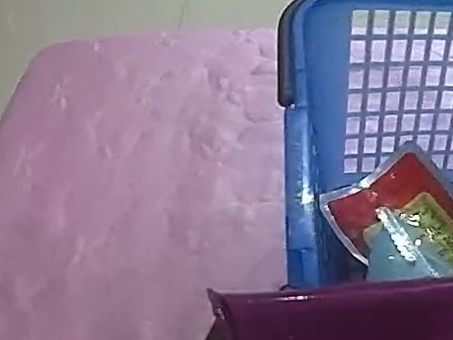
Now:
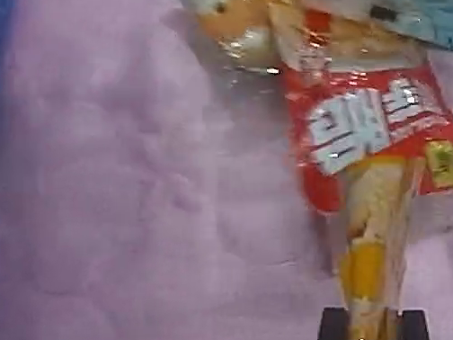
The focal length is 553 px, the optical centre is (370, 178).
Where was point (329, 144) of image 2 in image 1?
out of view
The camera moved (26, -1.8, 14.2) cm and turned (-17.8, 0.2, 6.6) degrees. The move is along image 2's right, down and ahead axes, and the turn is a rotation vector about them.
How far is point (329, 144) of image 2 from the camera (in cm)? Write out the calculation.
In image 1: out of view, so can't triangulate
Depth by eye ≈ 14.7 cm
